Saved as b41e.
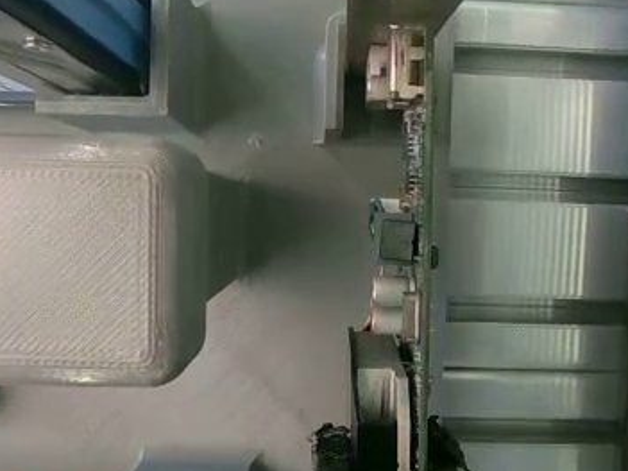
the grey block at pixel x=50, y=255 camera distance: 7.7 cm
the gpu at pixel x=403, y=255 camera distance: 15.0 cm
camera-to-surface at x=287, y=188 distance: 21.6 cm
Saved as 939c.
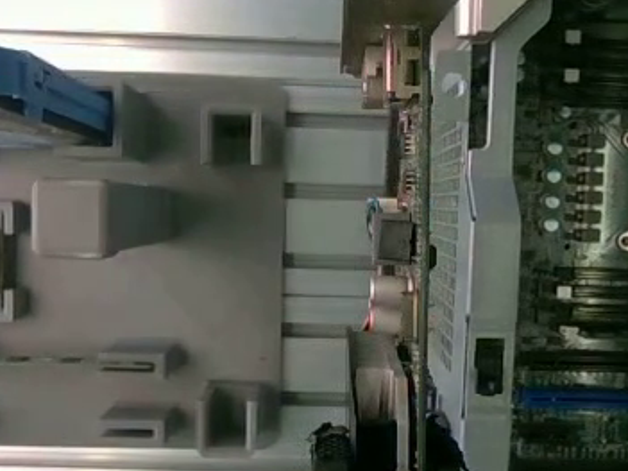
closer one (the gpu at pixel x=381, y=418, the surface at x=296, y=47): The gpu at pixel x=381, y=418
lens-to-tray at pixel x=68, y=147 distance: 36.2 cm
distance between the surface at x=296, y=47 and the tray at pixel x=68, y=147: 13.3 cm
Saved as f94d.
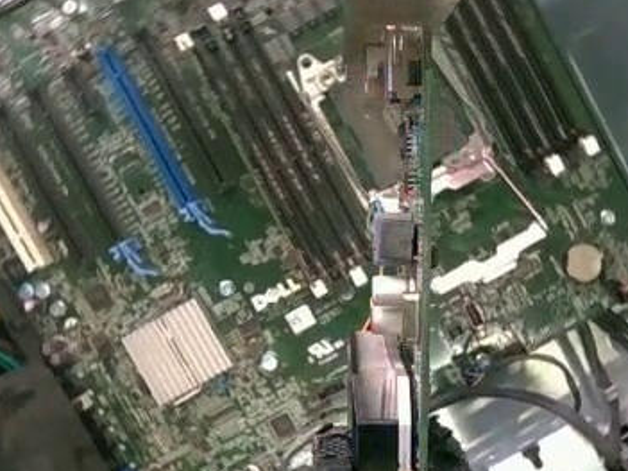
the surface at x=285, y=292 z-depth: 37.0 cm
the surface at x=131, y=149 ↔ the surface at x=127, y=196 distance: 2.4 cm
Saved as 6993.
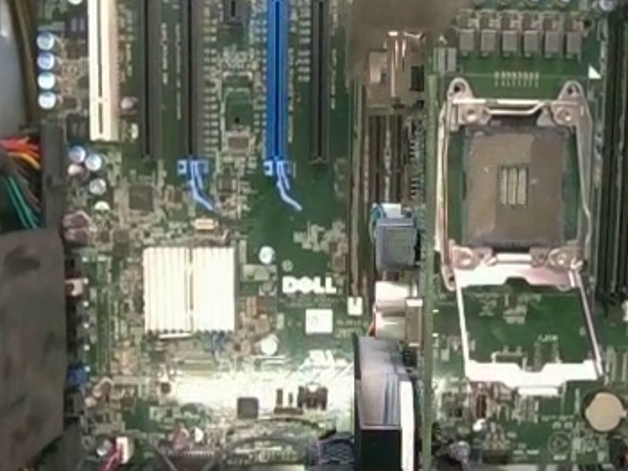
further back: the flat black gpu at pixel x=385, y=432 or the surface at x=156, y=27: The surface at x=156, y=27
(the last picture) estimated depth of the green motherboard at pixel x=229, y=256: 34.3 cm
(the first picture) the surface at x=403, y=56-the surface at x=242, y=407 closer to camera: The surface at x=403, y=56
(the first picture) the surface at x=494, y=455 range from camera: 22.3 cm
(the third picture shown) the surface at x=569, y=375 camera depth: 37.9 cm
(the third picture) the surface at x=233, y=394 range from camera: 37.3 cm
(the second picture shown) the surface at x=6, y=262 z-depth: 38.8 cm
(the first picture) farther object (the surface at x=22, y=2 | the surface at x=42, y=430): The surface at x=42, y=430
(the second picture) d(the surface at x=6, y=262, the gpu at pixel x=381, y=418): 30.7 cm
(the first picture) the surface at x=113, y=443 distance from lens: 22.1 cm
